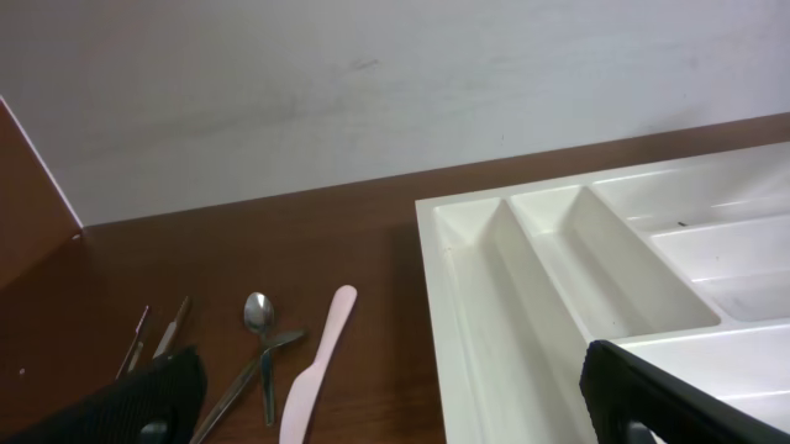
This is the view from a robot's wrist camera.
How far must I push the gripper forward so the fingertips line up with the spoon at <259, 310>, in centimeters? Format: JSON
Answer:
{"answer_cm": 22.5}
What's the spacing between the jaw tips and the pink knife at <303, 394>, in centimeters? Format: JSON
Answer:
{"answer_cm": 23.8}
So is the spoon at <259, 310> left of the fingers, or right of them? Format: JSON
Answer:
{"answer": "left"}
